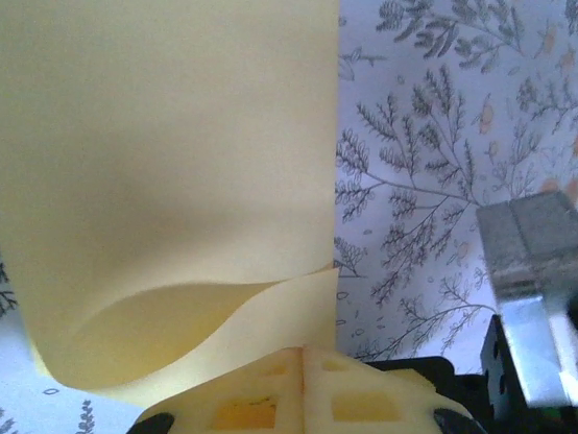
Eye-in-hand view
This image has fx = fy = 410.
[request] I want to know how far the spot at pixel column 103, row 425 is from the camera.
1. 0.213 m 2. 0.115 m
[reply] 2. 0.115 m
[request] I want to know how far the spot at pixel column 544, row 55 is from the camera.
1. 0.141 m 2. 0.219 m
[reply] 2. 0.219 m
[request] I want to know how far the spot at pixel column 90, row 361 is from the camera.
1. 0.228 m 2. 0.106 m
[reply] 2. 0.106 m
